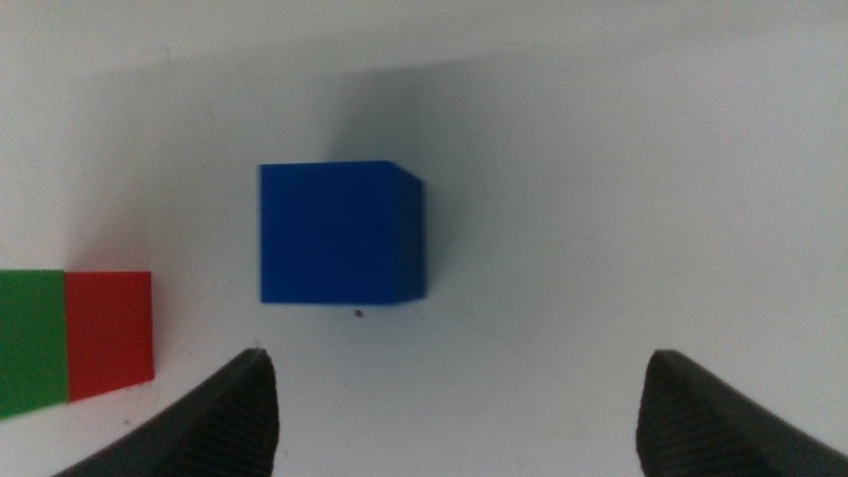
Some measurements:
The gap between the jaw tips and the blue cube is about 3.9 inches.
